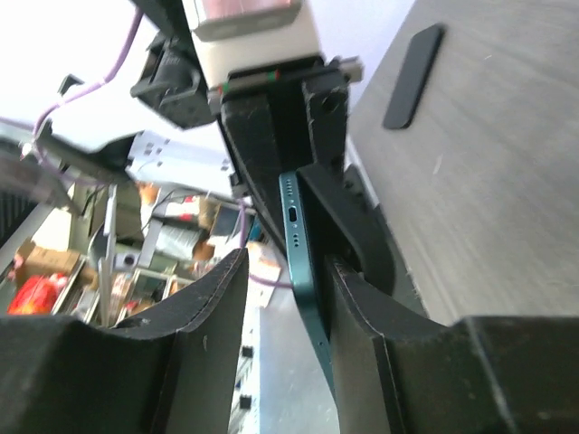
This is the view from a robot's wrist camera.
The surface at (x=459, y=54) is how far from the camera? No need to be exact. around 430 mm
Give me the range from the camera to the surface at (x=156, y=312). No need to be exact. around 80 mm
The surface at (x=129, y=390) vs the surface at (x=410, y=74): is the first one nearer the camera? yes
From this vantage point, how far off is the surface at (x=148, y=278)? No need to be exact. around 4226 mm
